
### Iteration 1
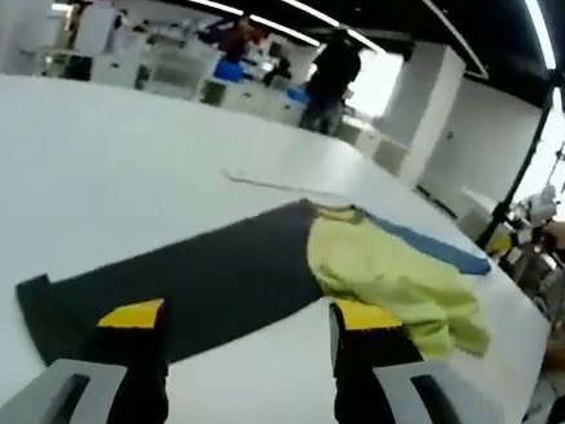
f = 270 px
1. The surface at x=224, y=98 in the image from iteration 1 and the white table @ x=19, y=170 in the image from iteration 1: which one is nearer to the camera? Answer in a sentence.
The white table @ x=19, y=170 in the image from iteration 1 sits closer.

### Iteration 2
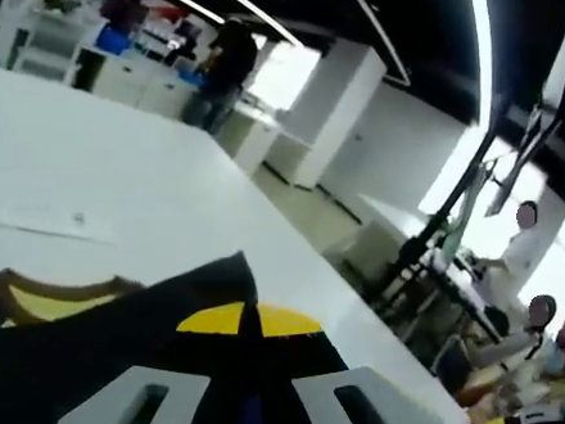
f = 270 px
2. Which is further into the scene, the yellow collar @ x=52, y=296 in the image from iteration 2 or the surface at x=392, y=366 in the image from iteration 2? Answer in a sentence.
The surface at x=392, y=366 in the image from iteration 2 is the more distant one.
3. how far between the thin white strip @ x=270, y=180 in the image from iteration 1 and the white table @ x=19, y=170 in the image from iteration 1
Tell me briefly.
Just about 427 millimetres.
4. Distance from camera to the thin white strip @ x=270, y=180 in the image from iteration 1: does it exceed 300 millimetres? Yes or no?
Yes.
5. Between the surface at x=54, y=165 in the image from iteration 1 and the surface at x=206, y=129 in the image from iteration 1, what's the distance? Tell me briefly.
About 425 millimetres.
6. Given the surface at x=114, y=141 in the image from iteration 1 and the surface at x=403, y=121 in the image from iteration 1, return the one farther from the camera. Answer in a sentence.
My answer is the surface at x=403, y=121 in the image from iteration 1.
